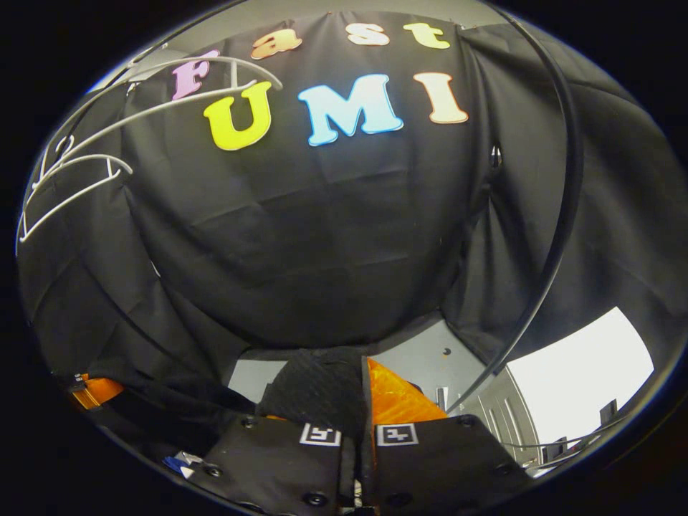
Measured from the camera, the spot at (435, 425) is 2.2 inches away.
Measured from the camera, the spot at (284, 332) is 38.6 inches away.
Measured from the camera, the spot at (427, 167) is 28.5 inches away.
